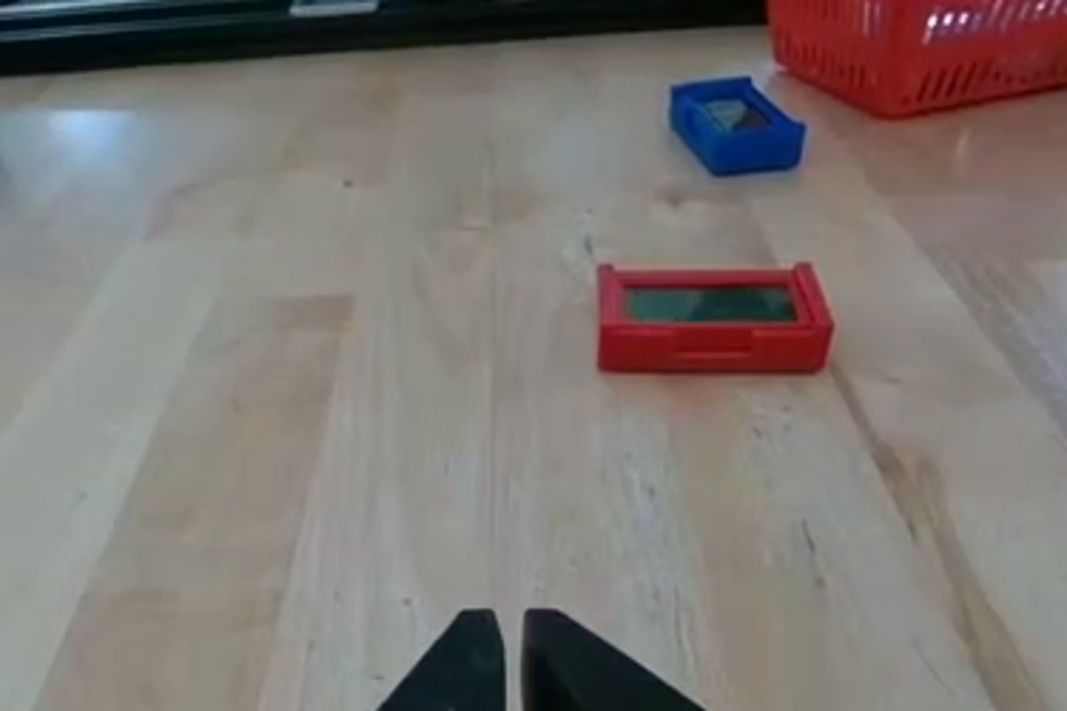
The red basket at (917, 32) is fixed in place; which horizontal direction should the red case at (647, 345) be shifted to reach it?
right

Is the red basket at (917, 32) on the right-hand or left-hand side of the small blue case at (755, 146) in this picture?
right

in the picture, is the red basket at (917, 32) down or up relative to the small blue case at (755, 146)?
up

Going by the picture alone, is the red case at (647, 345) up or down from the small blue case at (755, 146)? One word.
down

